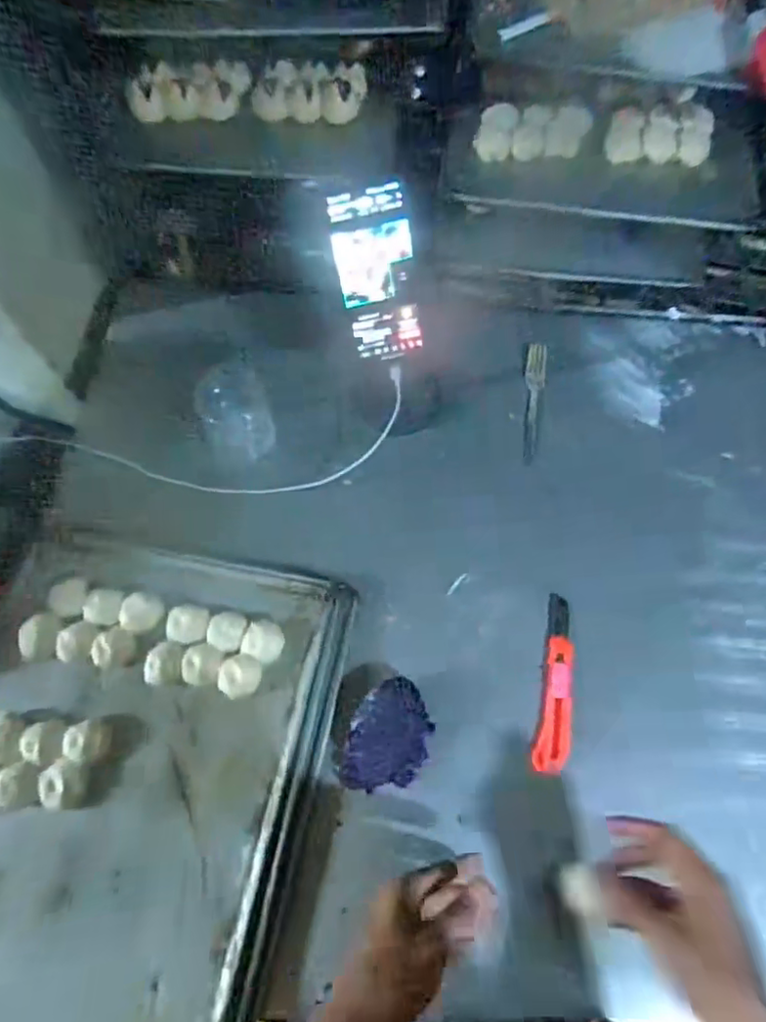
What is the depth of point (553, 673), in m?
0.604
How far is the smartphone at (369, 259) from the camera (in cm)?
56.4
